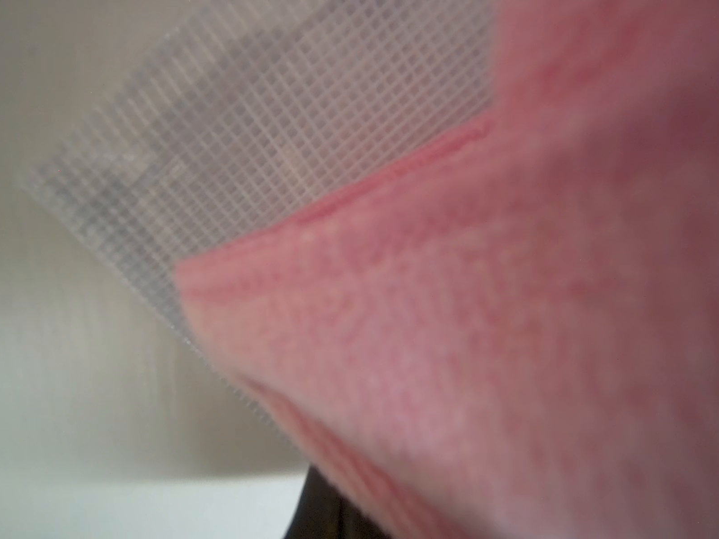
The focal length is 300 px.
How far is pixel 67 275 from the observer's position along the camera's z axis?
77 mm

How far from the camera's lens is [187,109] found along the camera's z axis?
2.79 inches

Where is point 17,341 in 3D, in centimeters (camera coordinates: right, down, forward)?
(-9.8, 1.9, 8.0)

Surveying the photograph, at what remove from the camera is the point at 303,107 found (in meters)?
0.076

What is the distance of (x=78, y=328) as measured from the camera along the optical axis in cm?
8.1

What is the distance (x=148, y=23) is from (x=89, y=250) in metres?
0.055

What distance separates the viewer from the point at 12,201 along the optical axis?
71 millimetres

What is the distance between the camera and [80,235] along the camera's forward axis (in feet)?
0.246

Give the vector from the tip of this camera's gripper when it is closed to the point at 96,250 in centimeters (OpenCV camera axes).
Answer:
(-6.5, -5.5, -1.9)

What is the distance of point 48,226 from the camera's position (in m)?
0.073

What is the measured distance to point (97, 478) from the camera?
0.096 meters

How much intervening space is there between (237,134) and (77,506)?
0.426ft

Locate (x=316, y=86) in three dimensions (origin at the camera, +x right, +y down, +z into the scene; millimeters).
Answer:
(-11, -43, 75)

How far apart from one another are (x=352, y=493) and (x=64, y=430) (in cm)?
9.4

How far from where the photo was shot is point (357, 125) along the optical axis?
0.079m

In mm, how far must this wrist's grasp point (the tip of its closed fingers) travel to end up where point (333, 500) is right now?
30

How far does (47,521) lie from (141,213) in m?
0.111

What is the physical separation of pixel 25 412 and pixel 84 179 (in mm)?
72

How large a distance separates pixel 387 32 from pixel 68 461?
15.3 centimetres

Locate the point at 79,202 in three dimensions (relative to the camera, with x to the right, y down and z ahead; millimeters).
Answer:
(-72, -16, 73)
